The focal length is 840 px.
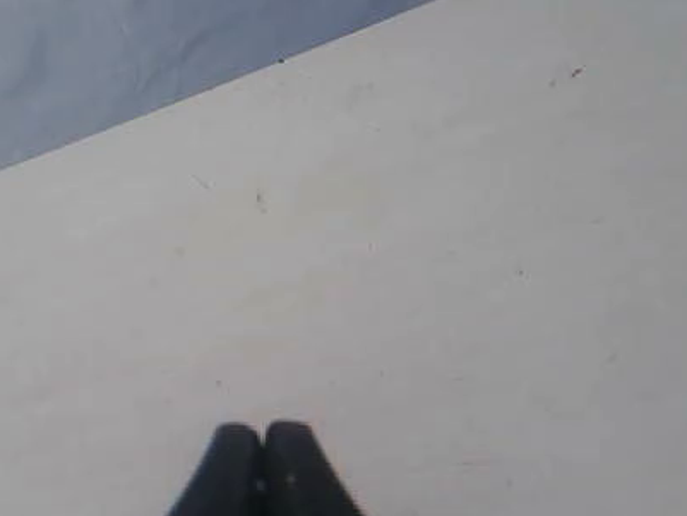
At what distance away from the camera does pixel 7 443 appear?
1.360 feet

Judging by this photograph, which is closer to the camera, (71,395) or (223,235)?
(71,395)

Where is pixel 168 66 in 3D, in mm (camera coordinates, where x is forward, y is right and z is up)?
(820, -172, 189)

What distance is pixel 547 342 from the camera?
0.350m

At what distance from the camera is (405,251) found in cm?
42.8

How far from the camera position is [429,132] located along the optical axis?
51.1 cm

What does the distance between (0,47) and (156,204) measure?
13.88 inches

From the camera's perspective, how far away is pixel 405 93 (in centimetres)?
56.1

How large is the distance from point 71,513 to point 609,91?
0.352 meters

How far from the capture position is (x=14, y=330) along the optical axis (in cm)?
49.5

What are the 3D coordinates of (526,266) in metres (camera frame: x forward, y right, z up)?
(0.390, 0.082, -0.004)

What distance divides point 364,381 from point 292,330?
5.7cm

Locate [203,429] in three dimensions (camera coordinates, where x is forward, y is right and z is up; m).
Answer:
(0.375, -0.063, -0.077)

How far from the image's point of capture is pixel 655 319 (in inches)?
13.47

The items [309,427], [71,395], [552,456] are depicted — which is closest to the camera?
[552,456]

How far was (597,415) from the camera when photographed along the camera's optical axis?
31.5 centimetres

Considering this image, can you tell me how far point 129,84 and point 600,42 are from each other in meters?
0.476

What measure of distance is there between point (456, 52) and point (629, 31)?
0.110 meters

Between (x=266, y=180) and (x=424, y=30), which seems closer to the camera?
(x=266, y=180)

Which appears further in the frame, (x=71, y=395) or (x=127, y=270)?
(x=127, y=270)

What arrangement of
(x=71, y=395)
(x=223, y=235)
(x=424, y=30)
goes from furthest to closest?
(x=424, y=30) > (x=223, y=235) > (x=71, y=395)

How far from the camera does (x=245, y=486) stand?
95 millimetres

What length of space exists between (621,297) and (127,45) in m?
0.594
